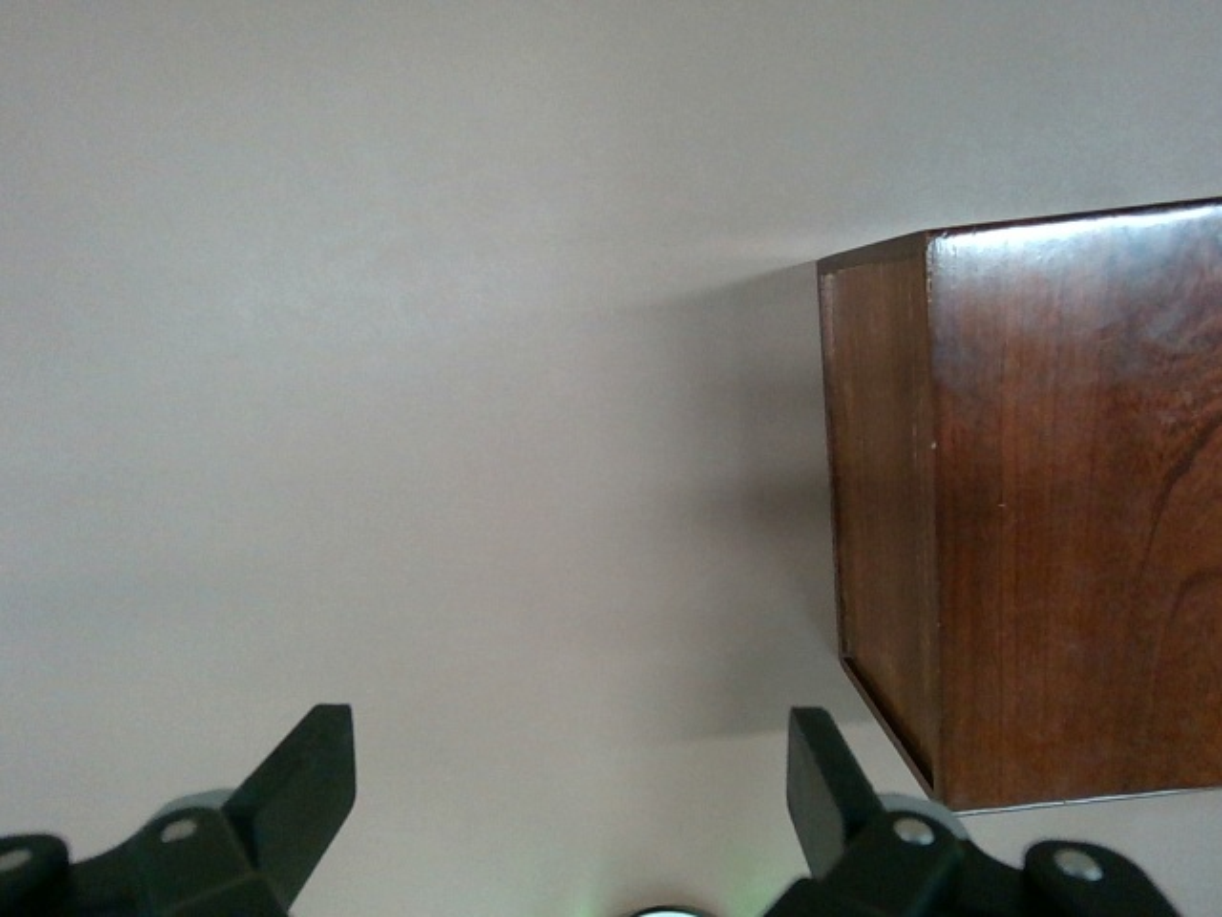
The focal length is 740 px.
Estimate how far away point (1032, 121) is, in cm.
56.9
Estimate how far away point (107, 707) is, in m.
0.662
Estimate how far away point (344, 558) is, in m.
0.637
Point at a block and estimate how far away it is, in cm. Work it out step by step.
Location: (1024, 371)
Opposite edges: (1018, 221), (1053, 799)
Span in the image = √((1053 − 1018)² + (799 − 221)²) = 579 px
Physical span ≈ 33.7 cm
Distance = focal length × physical span ÷ span in the image = 740 × 33.7 ÷ 579 = 43.1 cm
